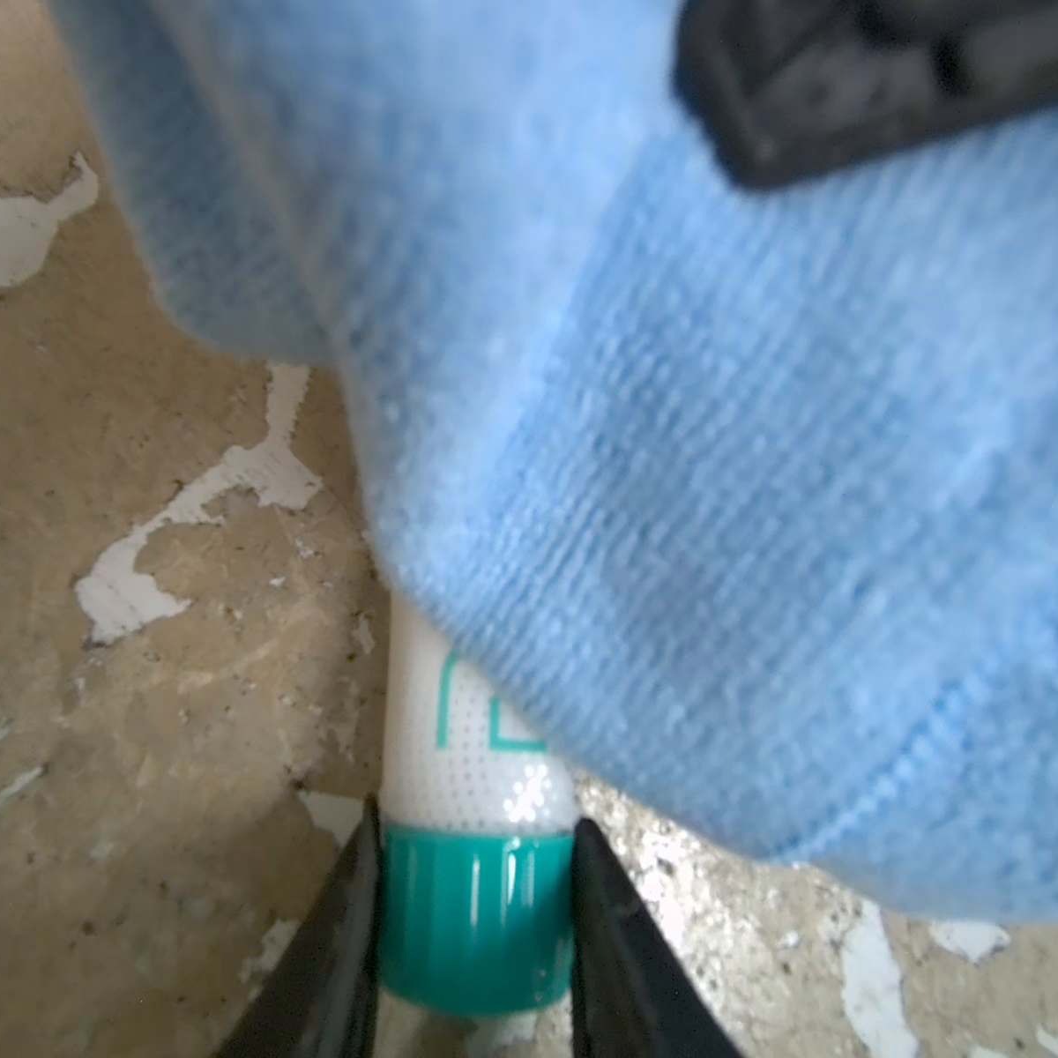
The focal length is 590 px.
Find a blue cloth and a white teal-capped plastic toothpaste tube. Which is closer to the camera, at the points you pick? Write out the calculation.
Blue cloth: at (849, 479), depth: about 5.2 cm
White teal-capped plastic toothpaste tube: at (479, 795), depth: about 7.7 cm
Comparison: 5.2 < 7.7
Closer to the camera: blue cloth
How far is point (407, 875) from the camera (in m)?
0.078
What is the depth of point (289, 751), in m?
0.103
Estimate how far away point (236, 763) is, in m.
0.102
